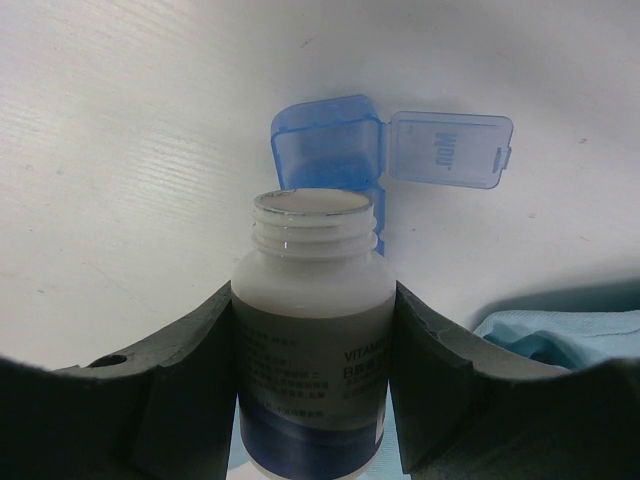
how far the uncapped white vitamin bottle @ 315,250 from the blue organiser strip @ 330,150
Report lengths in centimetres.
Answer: around 5.2cm
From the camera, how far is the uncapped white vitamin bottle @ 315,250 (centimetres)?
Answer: around 9.8cm
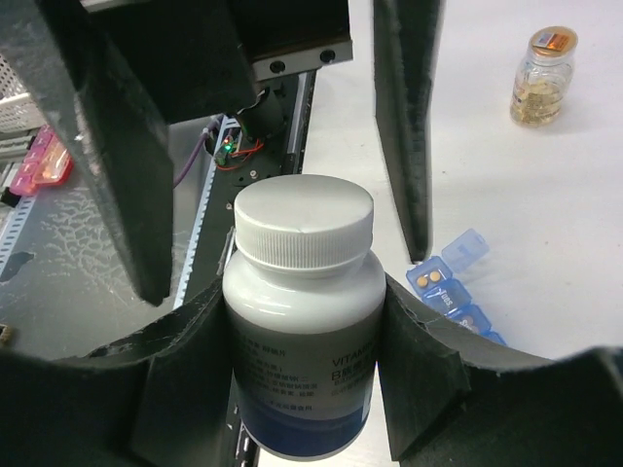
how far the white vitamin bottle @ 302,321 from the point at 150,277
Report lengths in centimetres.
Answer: around 4.8cm
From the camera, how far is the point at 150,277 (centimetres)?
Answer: around 11.0cm
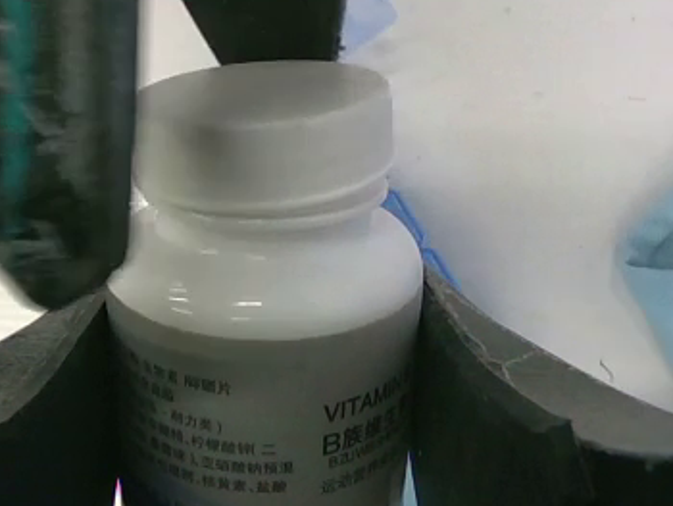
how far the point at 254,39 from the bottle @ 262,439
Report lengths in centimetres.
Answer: around 6.7cm
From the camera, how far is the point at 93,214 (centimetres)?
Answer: around 6.7cm
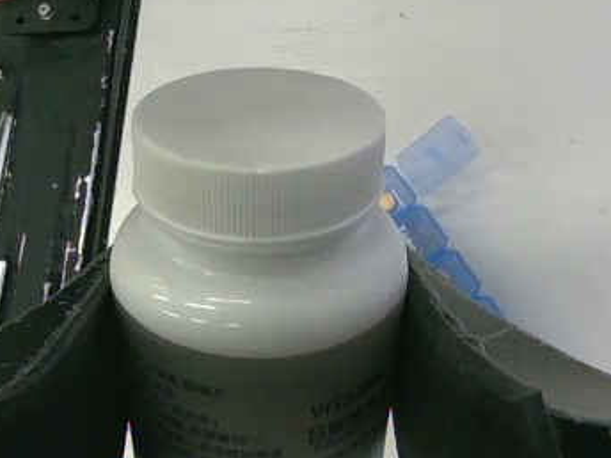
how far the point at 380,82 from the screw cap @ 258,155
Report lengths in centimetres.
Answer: around 34.1cm
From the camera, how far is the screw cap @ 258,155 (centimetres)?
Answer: around 9.0cm
